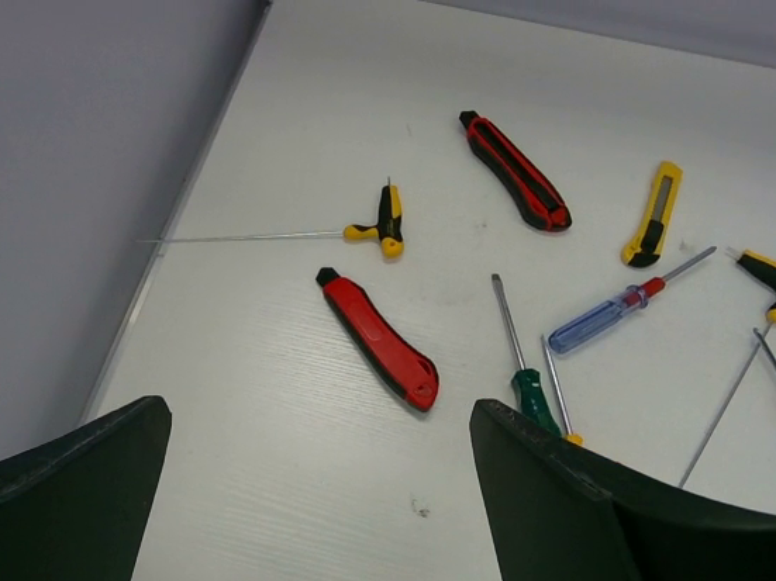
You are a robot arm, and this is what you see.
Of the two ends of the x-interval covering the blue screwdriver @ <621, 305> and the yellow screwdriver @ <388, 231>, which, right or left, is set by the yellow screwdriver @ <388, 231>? left
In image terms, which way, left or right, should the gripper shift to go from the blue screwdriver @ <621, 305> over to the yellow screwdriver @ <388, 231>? left
